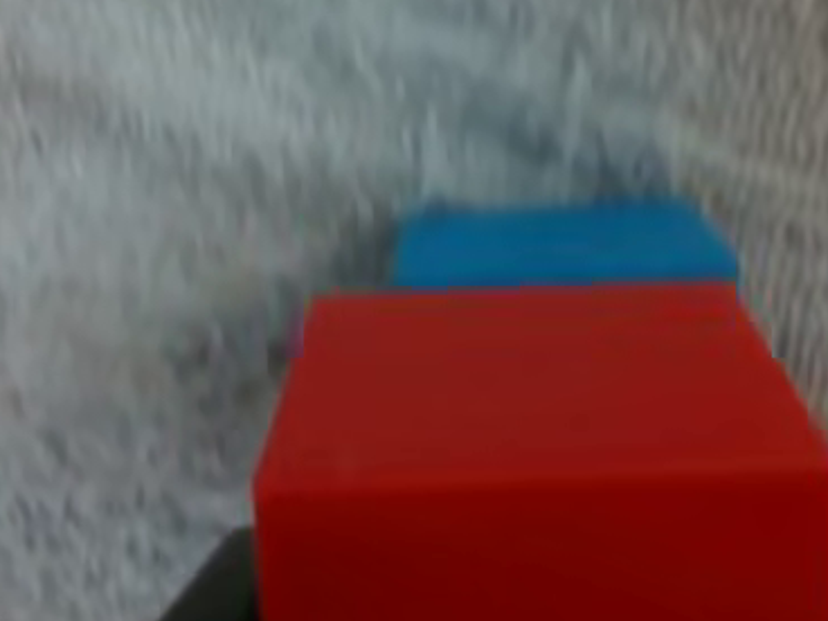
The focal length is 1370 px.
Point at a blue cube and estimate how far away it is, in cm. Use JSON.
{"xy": [561, 248], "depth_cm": 16.7}
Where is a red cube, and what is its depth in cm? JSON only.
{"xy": [550, 482], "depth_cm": 9.0}
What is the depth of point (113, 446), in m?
0.19
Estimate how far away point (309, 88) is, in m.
0.18
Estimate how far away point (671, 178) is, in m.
0.19
